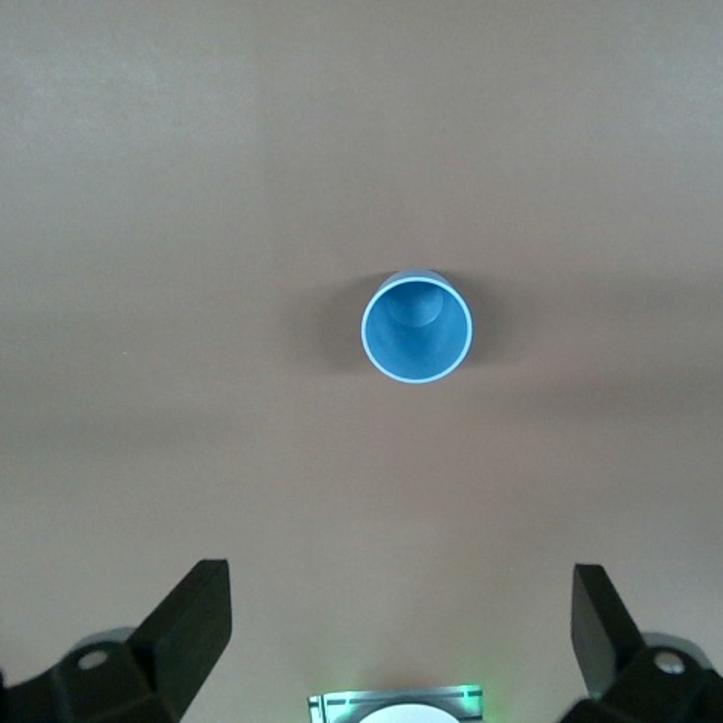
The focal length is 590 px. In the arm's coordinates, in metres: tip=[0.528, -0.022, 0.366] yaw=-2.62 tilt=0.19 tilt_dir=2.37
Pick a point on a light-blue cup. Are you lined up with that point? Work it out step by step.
Light-blue cup: at (416, 327)
Going straight down, the gripper lands at: (406, 310)
Offset right in the image ≈ 0.008 m
Offset up in the image ≈ -0.016 m
Image right, in the arm's axes = (cos(yaw), sin(yaw)) = (cos(-2.62), sin(-2.62)) = (-0.867, -0.498)
Image up, in the arm's axes = (-sin(yaw), cos(yaw)) = (0.498, -0.867)
Move = offset right * image right + offset up * image up = 0.008 * (-0.867, -0.498) + (-0.016) * (0.498, -0.867) = (-0.015, 0.010) m
Target = tip + move = (0.528, -0.022) + (-0.015, 0.010) = (0.513, -0.012) m
Distance to move = sqrt((-0.015)^2 + 0.010^2) = 0.018 m
Lined up (within 0.02 m)? 0.018 < 0.02, so yes
